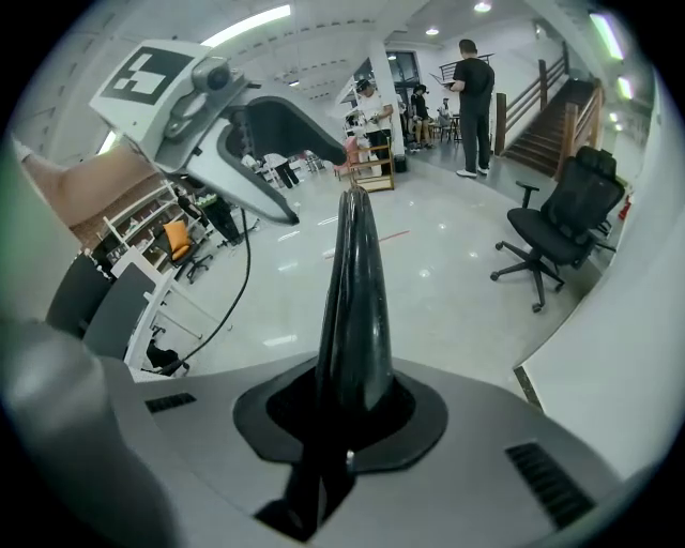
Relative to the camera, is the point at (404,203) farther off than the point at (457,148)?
No
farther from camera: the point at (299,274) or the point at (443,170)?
The point at (443,170)
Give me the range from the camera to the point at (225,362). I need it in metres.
1.08 m
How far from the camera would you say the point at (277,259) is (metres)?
1.87 m
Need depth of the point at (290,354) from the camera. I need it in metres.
1.03 m
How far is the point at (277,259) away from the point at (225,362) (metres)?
1.23 m
